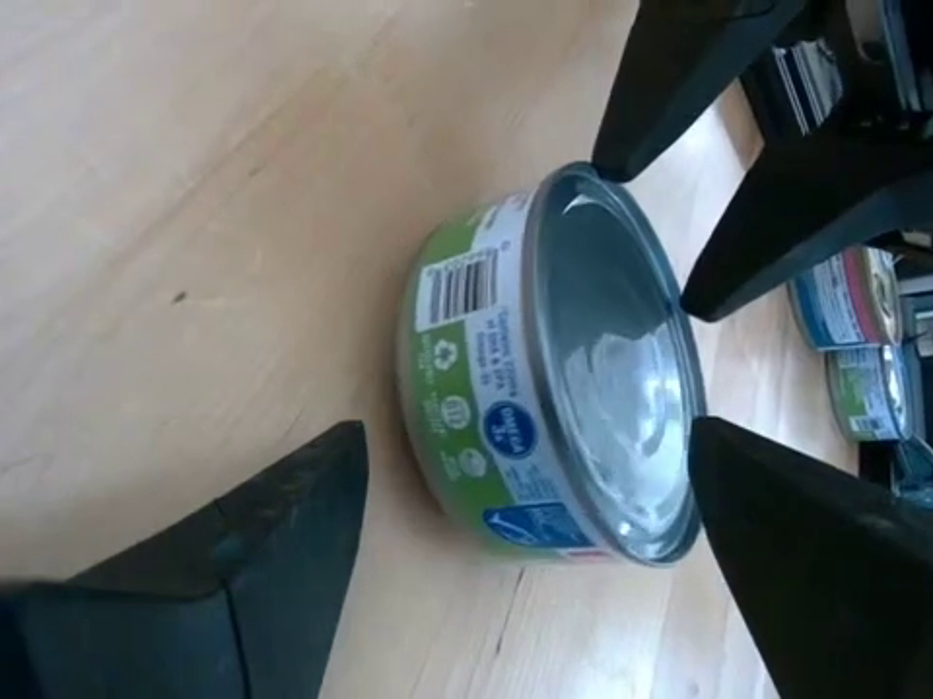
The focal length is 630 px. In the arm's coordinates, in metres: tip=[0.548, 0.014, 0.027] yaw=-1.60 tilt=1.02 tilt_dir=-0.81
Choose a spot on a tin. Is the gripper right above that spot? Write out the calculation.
Tin: at (519, 389)
Going straight down, the gripper lands at: (390, 467)
Error right in the picture ≈ 0.002 m
Error up in the picture ≈ 0.012 m
Picture right, in the arm's axes = (cos(yaw), sin(yaw)) = (cos(-1.60), sin(-1.60)) = (-0.029, -1.000)
Picture up, in the arm's axes = (-sin(yaw), cos(yaw)) = (1.000, -0.029)
Move = error right × picture right + error up × picture up = 0.002 × (-0.029, -1.000) + 0.012 × (1.000, -0.029) = (0.012, -0.002) m
Target = tip + move = (0.548, 0.014) + (0.012, -0.002) = (0.560, 0.012) m
Distance to move = √(0.012² + (-0.002)²) = 0.012 m
Lined up (within 0.02 m)? 0.012 < 0.02, so yes
